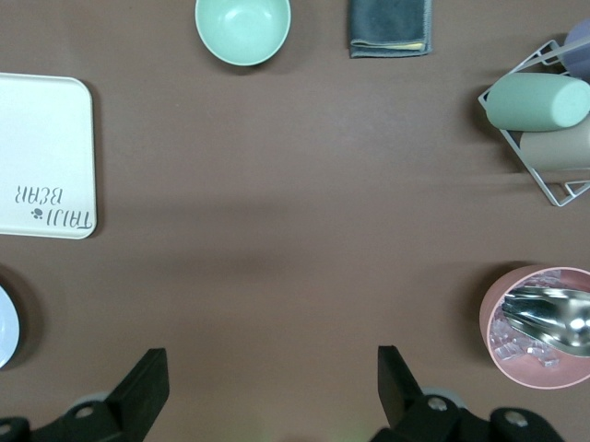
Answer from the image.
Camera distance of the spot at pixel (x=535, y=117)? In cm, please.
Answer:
44.5 cm
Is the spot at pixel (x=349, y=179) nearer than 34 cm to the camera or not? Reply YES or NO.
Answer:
NO
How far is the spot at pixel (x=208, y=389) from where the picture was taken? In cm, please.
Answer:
66.5 cm
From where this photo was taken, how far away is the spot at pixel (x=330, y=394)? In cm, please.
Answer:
65.7 cm
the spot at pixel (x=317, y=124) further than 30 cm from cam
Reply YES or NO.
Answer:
YES
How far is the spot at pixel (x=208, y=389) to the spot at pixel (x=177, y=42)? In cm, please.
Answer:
60.6 cm
